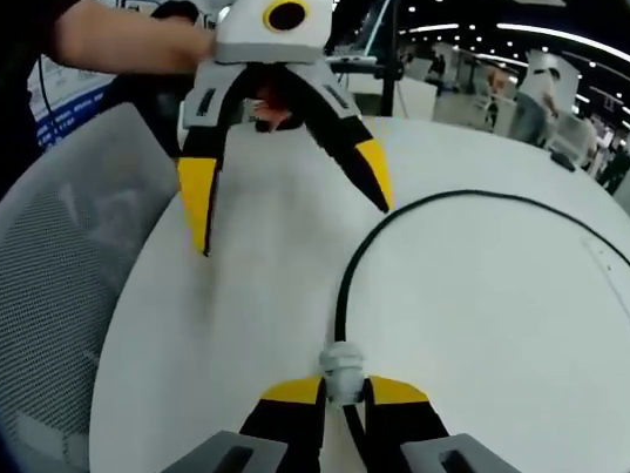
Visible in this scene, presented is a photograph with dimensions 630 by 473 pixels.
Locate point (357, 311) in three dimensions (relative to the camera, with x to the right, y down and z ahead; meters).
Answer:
(0.028, 0.051, 0.161)

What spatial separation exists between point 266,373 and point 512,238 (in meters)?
0.27

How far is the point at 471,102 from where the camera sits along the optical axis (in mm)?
3981

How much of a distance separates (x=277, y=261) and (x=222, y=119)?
0.385ft

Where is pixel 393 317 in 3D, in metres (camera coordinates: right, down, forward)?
(0.053, 0.054, 0.156)

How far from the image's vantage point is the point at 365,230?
22.5 cm

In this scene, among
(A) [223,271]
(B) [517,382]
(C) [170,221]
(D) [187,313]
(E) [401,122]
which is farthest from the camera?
(E) [401,122]

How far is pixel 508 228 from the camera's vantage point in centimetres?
22.4

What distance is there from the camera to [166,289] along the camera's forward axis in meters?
0.18

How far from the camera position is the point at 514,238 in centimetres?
21.1

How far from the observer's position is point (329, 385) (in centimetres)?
10.0

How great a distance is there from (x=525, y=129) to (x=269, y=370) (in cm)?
388.9

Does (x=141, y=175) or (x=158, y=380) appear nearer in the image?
(x=158, y=380)

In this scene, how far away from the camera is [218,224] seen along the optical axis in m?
0.24

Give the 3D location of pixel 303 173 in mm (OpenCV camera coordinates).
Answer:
(-16, -83, 317)

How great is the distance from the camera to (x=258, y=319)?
0.16 meters

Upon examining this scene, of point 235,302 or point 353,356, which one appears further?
point 235,302

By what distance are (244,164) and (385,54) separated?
0.53 m

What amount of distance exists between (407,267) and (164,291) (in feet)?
0.67

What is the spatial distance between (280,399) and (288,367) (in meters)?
0.06

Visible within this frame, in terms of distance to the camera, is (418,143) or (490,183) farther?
(418,143)

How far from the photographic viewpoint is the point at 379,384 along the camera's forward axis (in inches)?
3.51

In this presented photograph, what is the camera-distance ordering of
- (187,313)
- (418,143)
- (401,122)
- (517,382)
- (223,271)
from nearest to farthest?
(517,382), (187,313), (223,271), (418,143), (401,122)
